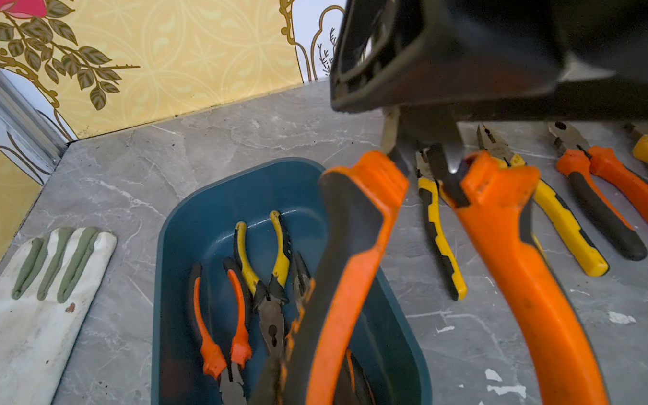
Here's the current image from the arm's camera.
Q: Distance from camera: which is greater, the dark teal storage box located at (161, 262) or pixel (571, 170)?
Options: the dark teal storage box located at (161, 262) | pixel (571, 170)
A: pixel (571, 170)
Q: What's the range from the camera to pixel (103, 404)?
Options: 11.9 cm | 26.0 cm
A: 26.0 cm
Q: Where along the depth axis is pixel (250, 306), counting from the camera?
Options: 27.9 cm | 50.4 cm
A: 27.9 cm
Q: Measure the straight-line distance from the dark teal storage box located at (161, 262) to pixel (571, 170).
Options: 62.4 cm | 38.0 cm
A: 38.0 cm
Q: Can you tell how far pixel (612, 164) is from the camera?
Options: 15.4 cm | 31.4 cm
A: 31.4 cm
Q: Please tell me the depth of pixel (361, 296) as seen from the camera.
Options: 21.9 cm | 10.0 cm | 14.8 cm | 6.7 cm
A: 6.7 cm
